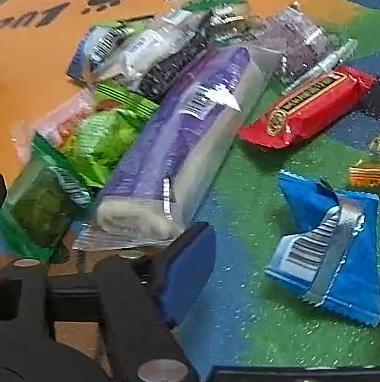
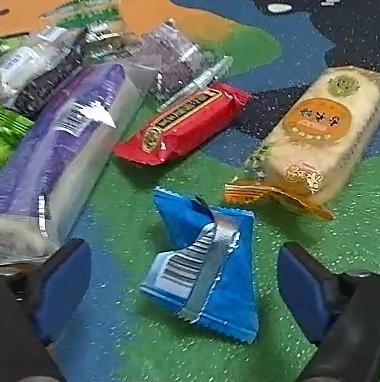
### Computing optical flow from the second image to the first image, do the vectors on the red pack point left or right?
right

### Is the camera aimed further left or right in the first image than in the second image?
left

